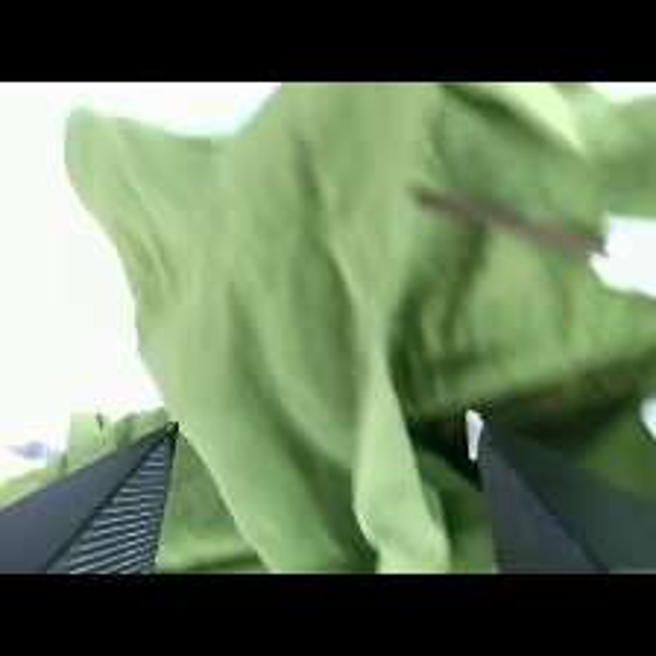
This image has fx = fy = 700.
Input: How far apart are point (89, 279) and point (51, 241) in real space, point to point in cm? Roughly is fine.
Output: 4 centimeters
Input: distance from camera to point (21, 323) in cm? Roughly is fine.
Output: 52 centimeters
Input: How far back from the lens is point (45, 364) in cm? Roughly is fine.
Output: 51 centimeters
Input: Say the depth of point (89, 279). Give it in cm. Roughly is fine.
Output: 54 centimeters
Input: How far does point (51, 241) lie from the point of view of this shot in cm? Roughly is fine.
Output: 53 centimeters
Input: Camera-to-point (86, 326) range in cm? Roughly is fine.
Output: 53 centimeters
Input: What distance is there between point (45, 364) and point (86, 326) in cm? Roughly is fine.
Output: 4 centimeters
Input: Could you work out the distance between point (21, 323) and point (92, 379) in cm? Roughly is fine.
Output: 7 centimeters
